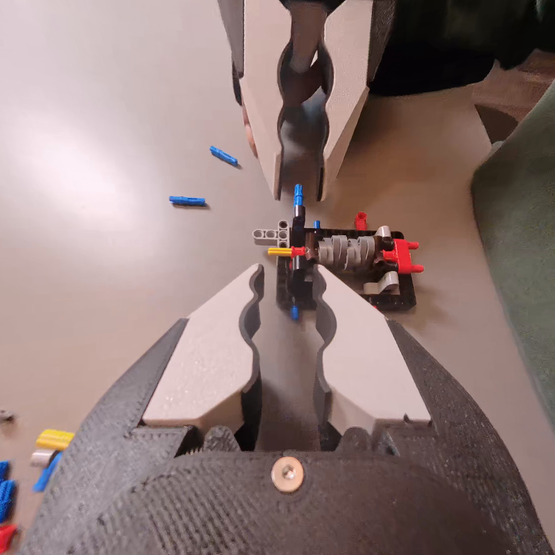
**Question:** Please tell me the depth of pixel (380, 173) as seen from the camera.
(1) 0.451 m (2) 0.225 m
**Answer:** 2

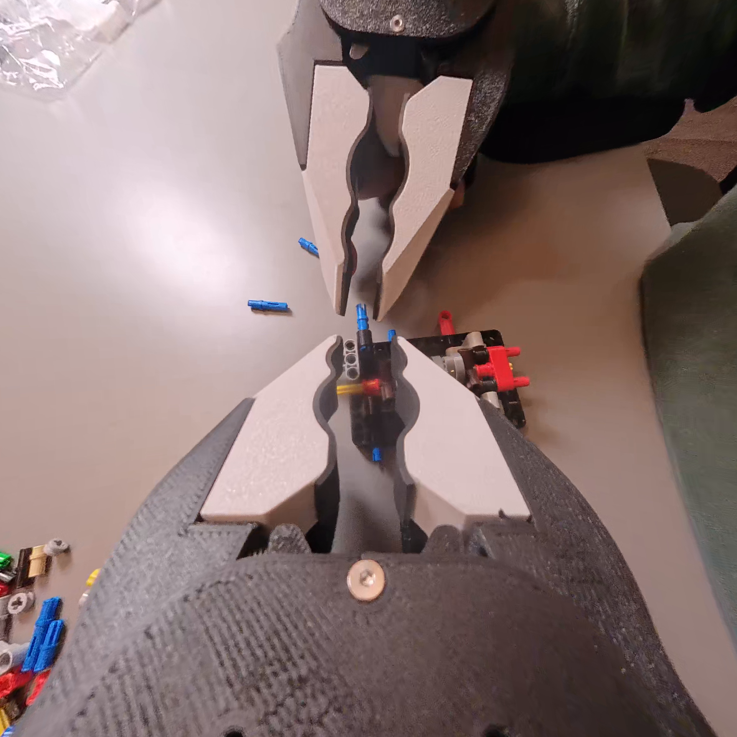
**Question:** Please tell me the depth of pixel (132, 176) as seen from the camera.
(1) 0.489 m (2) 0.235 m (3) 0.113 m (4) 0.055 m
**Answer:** 2

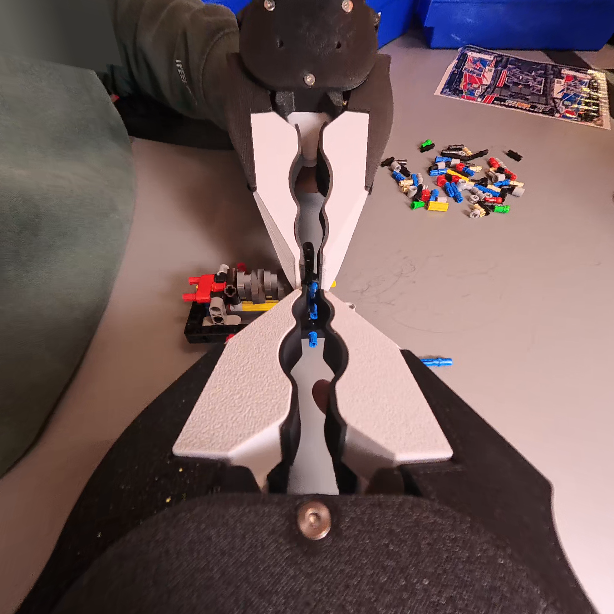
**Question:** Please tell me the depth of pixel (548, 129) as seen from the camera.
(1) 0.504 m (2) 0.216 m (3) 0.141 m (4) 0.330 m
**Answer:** 4

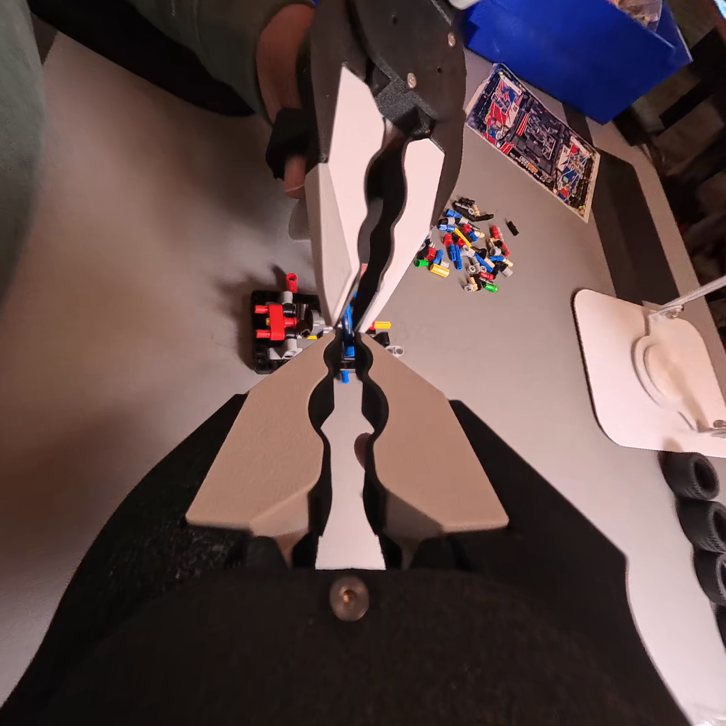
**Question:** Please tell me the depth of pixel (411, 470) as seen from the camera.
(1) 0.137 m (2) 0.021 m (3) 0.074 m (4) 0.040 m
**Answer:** 3

